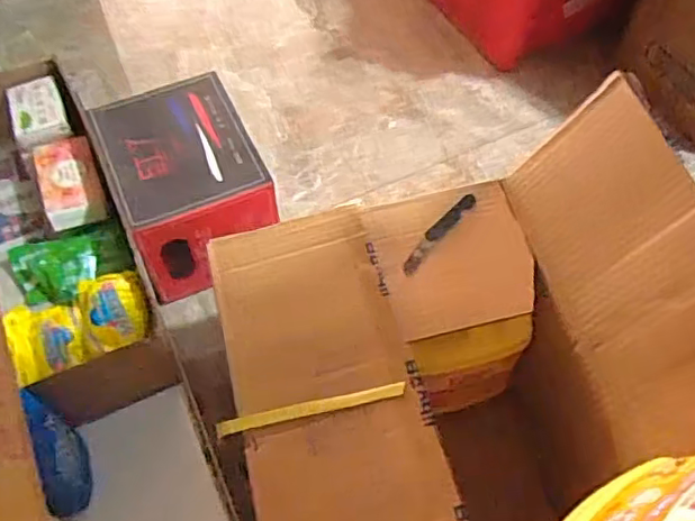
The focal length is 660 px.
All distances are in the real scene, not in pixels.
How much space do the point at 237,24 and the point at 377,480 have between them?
878 millimetres

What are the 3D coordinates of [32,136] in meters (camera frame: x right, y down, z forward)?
(-0.341, -0.134, 0.718)

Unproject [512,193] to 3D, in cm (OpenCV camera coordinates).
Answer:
(16.5, -6.7, 66.4)

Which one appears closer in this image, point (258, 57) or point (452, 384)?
point (452, 384)

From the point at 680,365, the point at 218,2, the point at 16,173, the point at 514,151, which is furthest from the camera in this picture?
the point at 218,2

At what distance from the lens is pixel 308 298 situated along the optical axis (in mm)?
607

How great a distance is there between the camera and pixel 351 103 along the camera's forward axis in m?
1.058

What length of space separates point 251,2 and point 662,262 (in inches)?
35.34

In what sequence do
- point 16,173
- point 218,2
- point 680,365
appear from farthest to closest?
point 218,2 > point 16,173 > point 680,365

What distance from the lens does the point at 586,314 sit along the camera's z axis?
586 mm

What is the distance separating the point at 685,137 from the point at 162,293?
2.662ft

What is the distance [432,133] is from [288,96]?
23.8cm

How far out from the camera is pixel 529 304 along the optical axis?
61.2cm

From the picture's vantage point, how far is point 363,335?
0.588 metres

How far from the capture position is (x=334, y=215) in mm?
641

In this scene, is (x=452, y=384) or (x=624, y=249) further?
(x=452, y=384)

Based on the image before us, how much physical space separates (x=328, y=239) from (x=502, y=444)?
31.9 cm

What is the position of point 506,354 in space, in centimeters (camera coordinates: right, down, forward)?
(16.1, 9.5, 67.2)

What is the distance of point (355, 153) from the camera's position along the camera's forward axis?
1.010m

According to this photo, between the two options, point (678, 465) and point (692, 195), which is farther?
point (692, 195)

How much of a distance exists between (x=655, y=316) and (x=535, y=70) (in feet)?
2.153

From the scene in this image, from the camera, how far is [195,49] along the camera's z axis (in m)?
1.112

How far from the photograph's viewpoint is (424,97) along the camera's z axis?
3.519 ft
